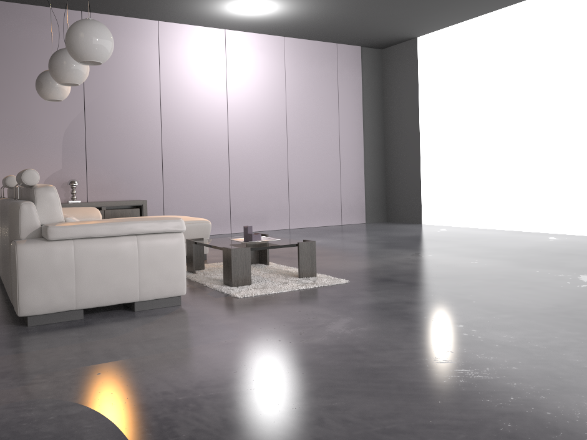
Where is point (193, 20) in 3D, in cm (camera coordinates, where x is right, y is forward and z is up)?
(-139, 747, 275)

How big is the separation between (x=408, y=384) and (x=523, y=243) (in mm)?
4545

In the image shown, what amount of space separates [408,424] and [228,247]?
7.88 feet

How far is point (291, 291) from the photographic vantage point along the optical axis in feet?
12.2

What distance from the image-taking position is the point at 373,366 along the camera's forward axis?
86.5 inches

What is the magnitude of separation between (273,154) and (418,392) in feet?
22.1

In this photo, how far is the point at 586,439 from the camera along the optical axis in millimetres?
1566

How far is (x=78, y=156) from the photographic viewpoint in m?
6.99

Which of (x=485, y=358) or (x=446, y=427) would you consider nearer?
(x=446, y=427)

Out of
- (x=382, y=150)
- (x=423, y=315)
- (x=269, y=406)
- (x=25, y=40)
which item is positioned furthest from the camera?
(x=382, y=150)

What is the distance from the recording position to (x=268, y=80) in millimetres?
8333

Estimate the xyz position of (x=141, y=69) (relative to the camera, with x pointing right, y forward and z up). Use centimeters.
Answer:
(-206, 734, 203)

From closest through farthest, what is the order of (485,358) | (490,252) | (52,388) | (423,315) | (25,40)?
(52,388) < (485,358) < (423,315) < (490,252) < (25,40)

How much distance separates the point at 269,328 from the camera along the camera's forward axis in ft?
9.19

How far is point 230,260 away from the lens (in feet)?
12.6

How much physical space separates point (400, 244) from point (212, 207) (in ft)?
9.73

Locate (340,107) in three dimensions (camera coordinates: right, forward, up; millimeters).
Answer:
(784, 9043, 1860)

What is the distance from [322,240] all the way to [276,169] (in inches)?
80.0

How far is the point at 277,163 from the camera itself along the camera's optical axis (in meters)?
8.48

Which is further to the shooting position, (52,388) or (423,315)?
(423,315)

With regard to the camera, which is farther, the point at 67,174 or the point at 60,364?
the point at 67,174

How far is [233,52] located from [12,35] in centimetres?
294

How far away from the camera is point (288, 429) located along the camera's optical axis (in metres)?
1.67
